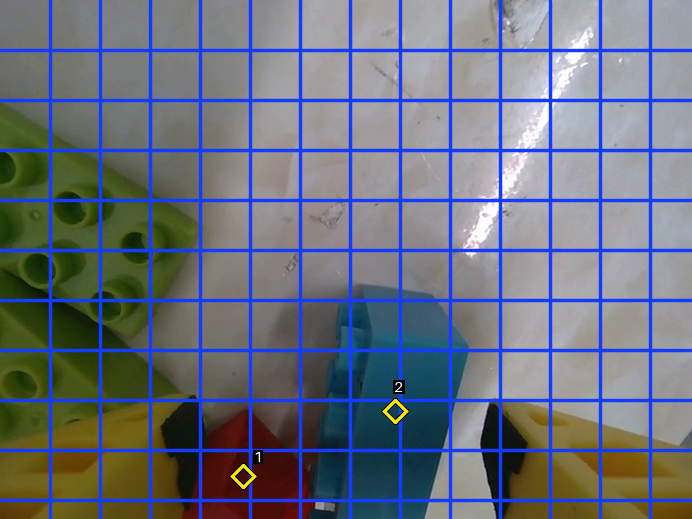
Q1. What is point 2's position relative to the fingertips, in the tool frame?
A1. 0.4 in right, then 0.3 in up, then 0.2 in back.

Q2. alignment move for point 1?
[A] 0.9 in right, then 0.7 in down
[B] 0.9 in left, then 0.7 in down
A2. B

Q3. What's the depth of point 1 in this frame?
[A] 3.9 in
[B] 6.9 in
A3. A

